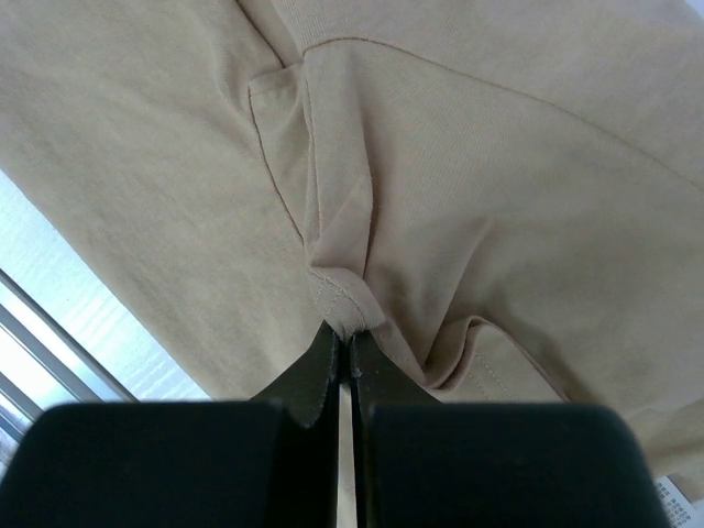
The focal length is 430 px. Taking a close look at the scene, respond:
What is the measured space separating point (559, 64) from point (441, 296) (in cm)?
9.0

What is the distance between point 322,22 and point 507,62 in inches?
2.50

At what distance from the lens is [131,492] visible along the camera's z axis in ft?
0.100

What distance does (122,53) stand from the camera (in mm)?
160

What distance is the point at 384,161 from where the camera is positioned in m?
0.156

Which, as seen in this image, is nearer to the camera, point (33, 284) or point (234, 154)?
point (234, 154)

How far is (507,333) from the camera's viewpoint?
0.564 ft

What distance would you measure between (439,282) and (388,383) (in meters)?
0.083

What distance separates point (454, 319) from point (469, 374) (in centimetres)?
2.4

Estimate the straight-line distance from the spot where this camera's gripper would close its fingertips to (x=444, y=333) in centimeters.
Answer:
4.8

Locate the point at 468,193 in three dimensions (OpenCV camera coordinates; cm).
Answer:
(4.2, -2.6, 15.3)

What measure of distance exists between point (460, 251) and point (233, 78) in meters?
0.105

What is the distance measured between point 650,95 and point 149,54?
178 mm

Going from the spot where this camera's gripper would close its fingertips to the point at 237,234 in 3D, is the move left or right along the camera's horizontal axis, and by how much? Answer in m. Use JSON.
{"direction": "left", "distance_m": 0.043}

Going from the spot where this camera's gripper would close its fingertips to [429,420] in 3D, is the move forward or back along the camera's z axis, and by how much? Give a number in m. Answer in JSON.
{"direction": "back", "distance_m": 0.116}

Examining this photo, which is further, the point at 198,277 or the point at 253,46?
the point at 198,277

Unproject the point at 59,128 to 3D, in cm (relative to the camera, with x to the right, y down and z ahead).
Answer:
(-11.8, -5.6, 17.3)

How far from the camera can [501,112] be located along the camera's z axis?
0.147 metres

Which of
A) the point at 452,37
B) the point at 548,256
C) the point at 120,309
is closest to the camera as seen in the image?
the point at 452,37

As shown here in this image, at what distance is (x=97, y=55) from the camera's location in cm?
16.2

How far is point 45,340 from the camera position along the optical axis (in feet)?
0.662

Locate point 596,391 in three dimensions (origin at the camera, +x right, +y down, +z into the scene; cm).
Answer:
(9.9, 5.1, 17.1)

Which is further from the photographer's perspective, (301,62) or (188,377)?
(188,377)

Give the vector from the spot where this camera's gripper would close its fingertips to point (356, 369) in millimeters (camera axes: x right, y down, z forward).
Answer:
(3, 3, -51)

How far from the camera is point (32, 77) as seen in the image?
169 mm

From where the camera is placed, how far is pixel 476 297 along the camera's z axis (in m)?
0.171

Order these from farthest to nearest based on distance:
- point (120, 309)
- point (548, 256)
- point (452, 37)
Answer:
point (120, 309)
point (548, 256)
point (452, 37)
